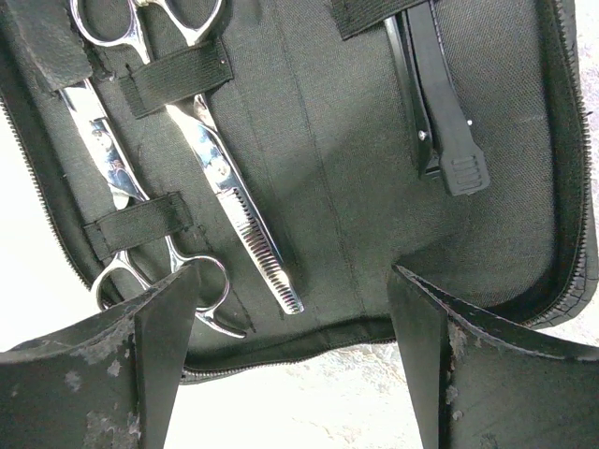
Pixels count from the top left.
What depth would a depth sensor at the camera report for pixel (x=327, y=159)? In centimetres, please.
Answer: 15.2 centimeters
From the camera, how far is pixel (x=318, y=80)? In centimetres, please.
Answer: 14.4 centimeters
I want the depth gap: how far behind pixel (x=80, y=363) is pixel (x=399, y=49)? In centimetres, please.
Answer: 4.7 centimeters
What's the camera's distance to pixel (x=66, y=181)? In centimetres, please.
Answer: 14.7 centimeters
How far is pixel (x=434, y=349) from me, looking through this camera? In centimetres, please.
Answer: 10.0 centimeters
What depth would a depth sensor at the camera report for pixel (x=197, y=150)? In centimetres, please.
Answer: 14.6 centimeters
